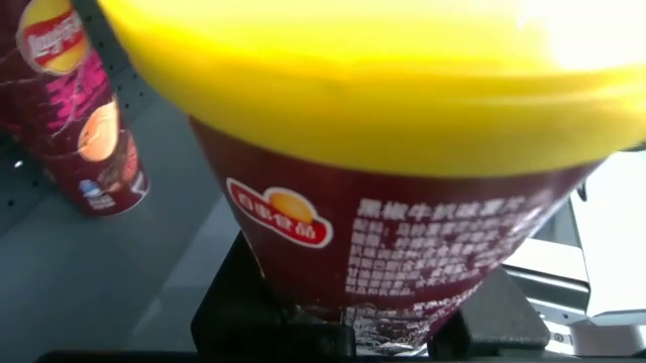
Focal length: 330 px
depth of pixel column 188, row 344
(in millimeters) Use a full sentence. Seen from the camera, pixel column 188, row 344 lies at a depth of 243 mm.
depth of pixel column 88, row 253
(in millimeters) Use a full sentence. Seen from the camera, pixel column 88, row 253 lies at a depth of 277 mm.
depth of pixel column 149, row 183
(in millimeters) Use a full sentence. Seen from the camera, pixel column 149, row 183 lies at a depth of 331 mm.
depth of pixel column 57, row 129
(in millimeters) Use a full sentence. Seen from the camera, pixel column 57, row 129 lies at a depth of 220 mm.
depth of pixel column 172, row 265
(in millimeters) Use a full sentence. Seen from the camera, pixel column 172, row 265 lies at a depth of 280 mm.
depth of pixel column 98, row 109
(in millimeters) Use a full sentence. Seen from the camera, pixel column 98, row 109 lies at a depth of 236 mm.
